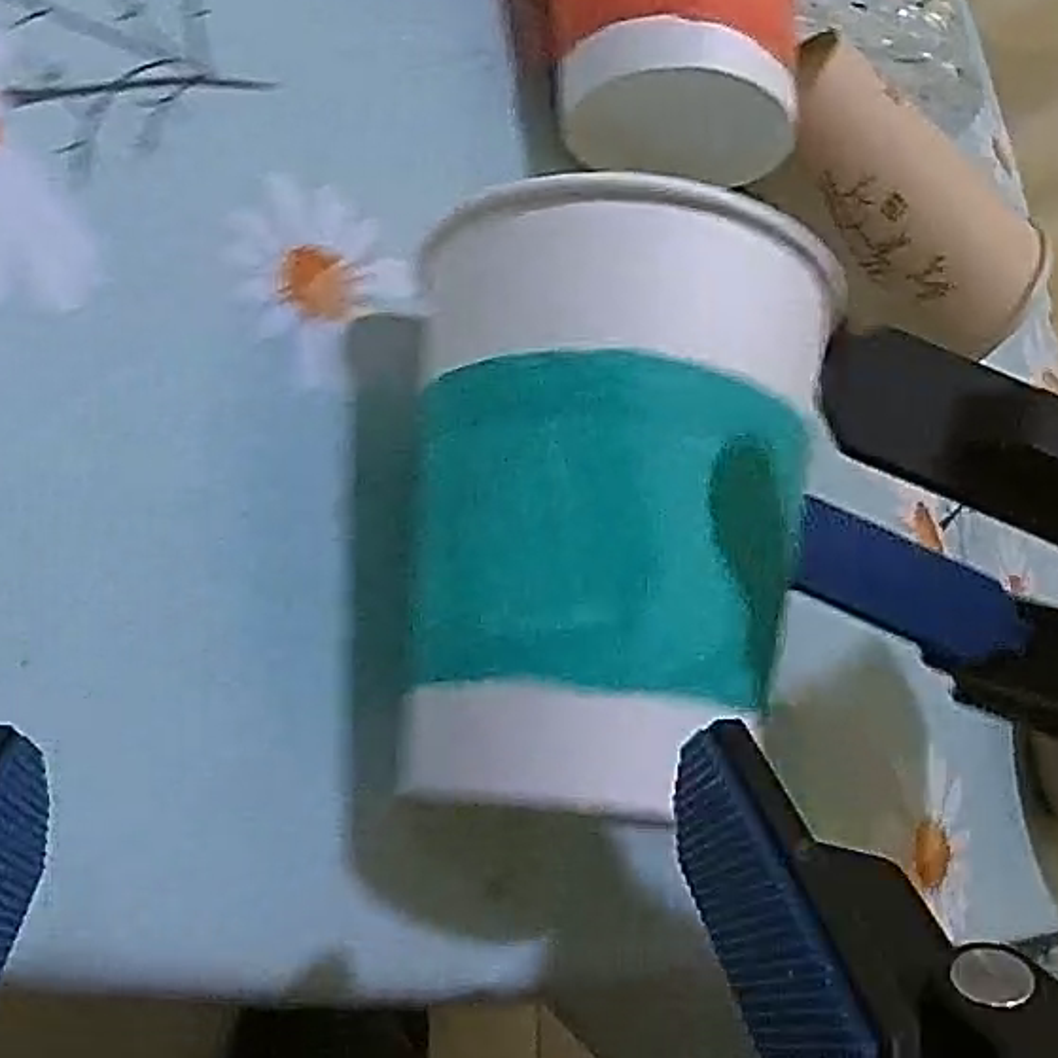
**Which would be the incorrect pick if the instruction was 'take the one on the left in this view', the teal-sleeved cup at column 621, row 334 or the brown paper cup at column 935, row 256?
A: the teal-sleeved cup
B: the brown paper cup**
B

**To get the brown paper cup at column 935, row 256 more centred, should the arm rotate the camera a bit right?
A: no
B: yes**
B

**If two balls were rolled at equal speed straight from the camera, one to the brown paper cup at column 935, row 256 and one to the teal-sleeved cup at column 621, row 334, which object would be hit first, the teal-sleeved cup at column 621, row 334 or the brown paper cup at column 935, row 256?
A: the brown paper cup
B: the teal-sleeved cup**
B

**If the brown paper cup at column 935, row 256 is ranked as less distant from the camera than the teal-sleeved cup at column 621, row 334, is that ranking wrong or correct?
A: correct
B: wrong**
B

